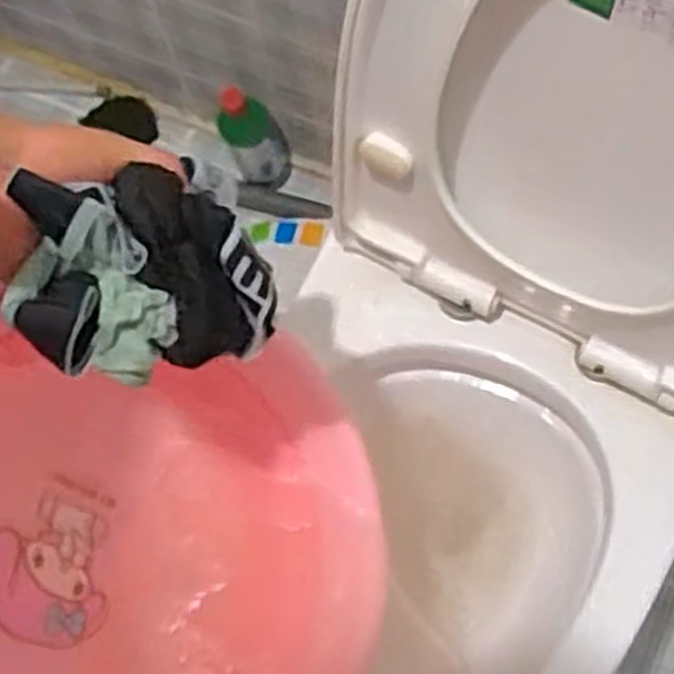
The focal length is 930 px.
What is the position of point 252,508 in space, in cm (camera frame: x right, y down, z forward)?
(-6.2, 12.9, 70.2)

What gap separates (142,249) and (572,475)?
20.88 inches

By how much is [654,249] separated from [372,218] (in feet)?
0.790

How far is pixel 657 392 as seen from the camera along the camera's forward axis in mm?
721

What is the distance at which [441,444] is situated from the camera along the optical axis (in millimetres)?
896

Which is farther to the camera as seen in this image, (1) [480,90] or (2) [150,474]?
(2) [150,474]

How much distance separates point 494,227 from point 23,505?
385mm

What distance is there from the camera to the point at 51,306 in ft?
1.608

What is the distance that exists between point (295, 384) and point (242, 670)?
0.207 m

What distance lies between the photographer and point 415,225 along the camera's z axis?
0.762 meters

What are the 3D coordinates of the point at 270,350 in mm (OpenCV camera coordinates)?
(-47, 12, 699)

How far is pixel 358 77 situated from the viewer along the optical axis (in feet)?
2.232

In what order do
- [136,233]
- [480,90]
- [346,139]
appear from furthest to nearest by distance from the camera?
[346,139]
[480,90]
[136,233]

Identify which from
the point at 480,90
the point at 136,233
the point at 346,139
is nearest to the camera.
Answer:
the point at 136,233

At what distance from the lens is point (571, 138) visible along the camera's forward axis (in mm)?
623

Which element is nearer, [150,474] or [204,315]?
[204,315]

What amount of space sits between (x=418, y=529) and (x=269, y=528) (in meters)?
0.228

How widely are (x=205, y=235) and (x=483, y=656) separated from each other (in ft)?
1.677

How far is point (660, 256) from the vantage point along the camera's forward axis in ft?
2.075

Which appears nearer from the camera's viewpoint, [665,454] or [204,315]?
[204,315]

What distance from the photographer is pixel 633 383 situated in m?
0.731

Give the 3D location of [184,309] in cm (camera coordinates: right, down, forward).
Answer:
(-7.6, -1.3, 49.6)

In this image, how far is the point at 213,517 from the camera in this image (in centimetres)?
70.8
